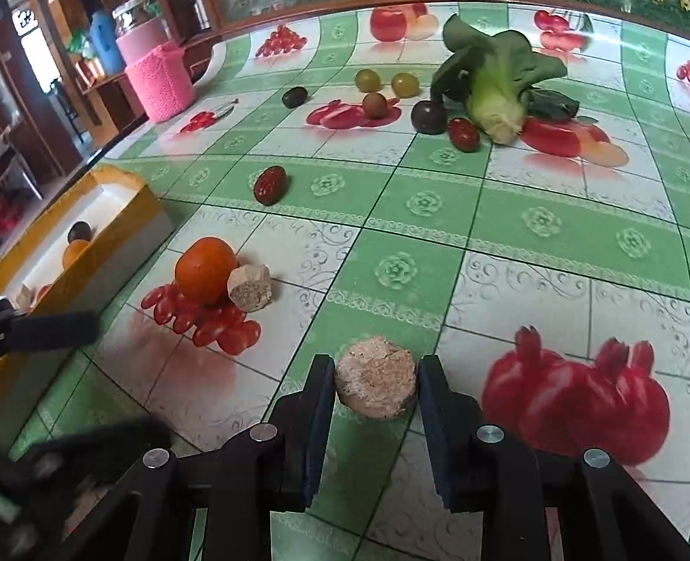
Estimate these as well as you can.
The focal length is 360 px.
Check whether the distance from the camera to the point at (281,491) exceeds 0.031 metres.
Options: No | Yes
Yes
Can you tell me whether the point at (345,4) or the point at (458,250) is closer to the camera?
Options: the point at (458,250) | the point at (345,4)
the point at (458,250)
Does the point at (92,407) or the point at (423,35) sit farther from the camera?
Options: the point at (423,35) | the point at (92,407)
the point at (423,35)
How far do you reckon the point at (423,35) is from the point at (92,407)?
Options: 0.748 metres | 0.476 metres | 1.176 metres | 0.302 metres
0.476 metres
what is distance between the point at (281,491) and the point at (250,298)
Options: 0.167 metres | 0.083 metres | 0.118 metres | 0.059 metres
0.118 metres
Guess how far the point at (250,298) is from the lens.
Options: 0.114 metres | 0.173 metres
0.173 metres
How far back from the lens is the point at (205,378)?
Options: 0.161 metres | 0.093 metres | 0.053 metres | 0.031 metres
0.161 metres
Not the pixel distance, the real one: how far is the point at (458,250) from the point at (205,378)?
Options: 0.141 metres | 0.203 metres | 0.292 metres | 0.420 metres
0.141 metres
